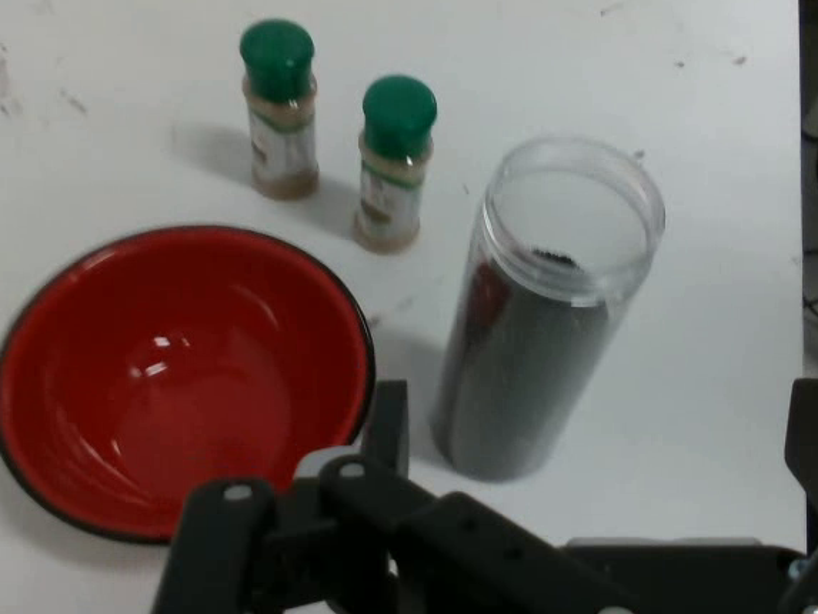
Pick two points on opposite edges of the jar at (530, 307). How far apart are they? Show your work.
Physical size ≈ 5.9 cm
Endpoints: (463, 283), (612, 337)
Apparent size = √((612 − 463)² + (337 − 283)²) = 158 px
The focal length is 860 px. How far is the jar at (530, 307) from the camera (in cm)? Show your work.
Distance = focal length × physical size / apparent size = 860 × 5.9 / 158 = 32.1 cm
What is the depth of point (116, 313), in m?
0.41
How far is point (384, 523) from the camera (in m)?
0.12
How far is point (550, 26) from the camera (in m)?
0.62
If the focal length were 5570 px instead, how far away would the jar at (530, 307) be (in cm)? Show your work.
Distance = focal length × physical size / apparent size = 5570 × 5.9 / 158 = 208.0 cm
